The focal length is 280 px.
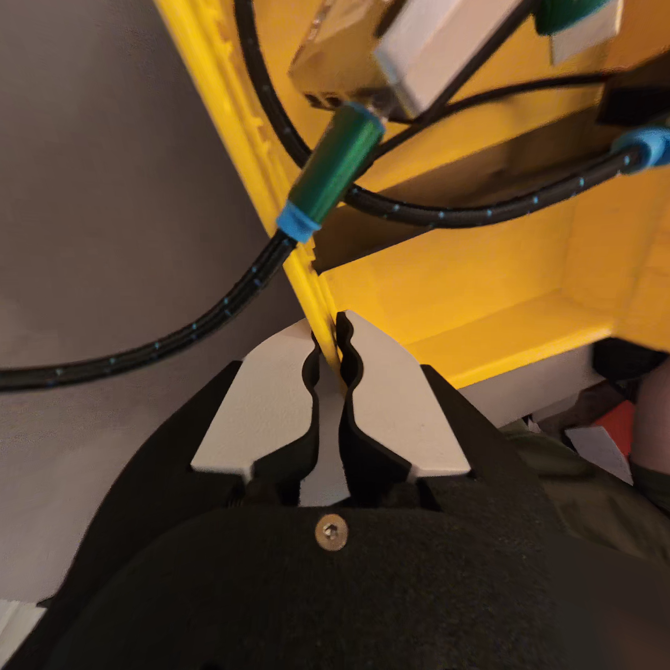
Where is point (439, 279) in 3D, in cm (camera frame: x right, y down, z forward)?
(7.9, -4.2, 21.1)

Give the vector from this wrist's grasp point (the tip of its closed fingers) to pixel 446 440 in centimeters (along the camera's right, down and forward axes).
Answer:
(2.9, 3.5, -7.4)

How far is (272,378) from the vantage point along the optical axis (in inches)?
3.46

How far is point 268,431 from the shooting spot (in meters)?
0.071

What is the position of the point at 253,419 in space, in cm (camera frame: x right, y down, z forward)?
(-2.2, 2.2, 7.5)

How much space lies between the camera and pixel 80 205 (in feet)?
0.499

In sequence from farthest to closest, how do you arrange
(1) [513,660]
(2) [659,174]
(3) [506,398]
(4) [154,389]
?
(3) [506,398] > (4) [154,389] > (2) [659,174] > (1) [513,660]

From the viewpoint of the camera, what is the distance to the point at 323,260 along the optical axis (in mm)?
131

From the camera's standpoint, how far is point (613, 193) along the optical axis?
0.174 meters

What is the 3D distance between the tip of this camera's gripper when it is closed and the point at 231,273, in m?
0.087

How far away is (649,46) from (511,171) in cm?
8.3

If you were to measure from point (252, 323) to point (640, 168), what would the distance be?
20.6cm

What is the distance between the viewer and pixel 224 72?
0.246 feet

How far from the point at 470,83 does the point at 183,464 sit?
210mm

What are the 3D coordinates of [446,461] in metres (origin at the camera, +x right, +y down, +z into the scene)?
(0.026, 0.029, 0.065)

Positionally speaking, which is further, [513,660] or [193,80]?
[193,80]

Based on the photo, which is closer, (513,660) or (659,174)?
(513,660)

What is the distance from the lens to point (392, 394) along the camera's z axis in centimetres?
8.3

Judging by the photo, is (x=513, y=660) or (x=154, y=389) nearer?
(x=513, y=660)

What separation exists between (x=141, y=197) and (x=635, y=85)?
0.221 meters

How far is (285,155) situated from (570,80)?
0.151 meters

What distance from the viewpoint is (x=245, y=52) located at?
93 millimetres

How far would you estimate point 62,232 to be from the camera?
15.8 centimetres

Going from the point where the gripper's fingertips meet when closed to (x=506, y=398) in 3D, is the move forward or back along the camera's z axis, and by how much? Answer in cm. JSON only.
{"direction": "forward", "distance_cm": 18.5}

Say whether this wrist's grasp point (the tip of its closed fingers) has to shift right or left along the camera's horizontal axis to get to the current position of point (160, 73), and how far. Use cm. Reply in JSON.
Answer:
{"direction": "left", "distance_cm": 7.9}

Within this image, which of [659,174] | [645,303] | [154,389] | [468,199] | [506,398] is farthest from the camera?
[506,398]

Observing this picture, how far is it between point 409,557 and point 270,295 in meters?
0.179
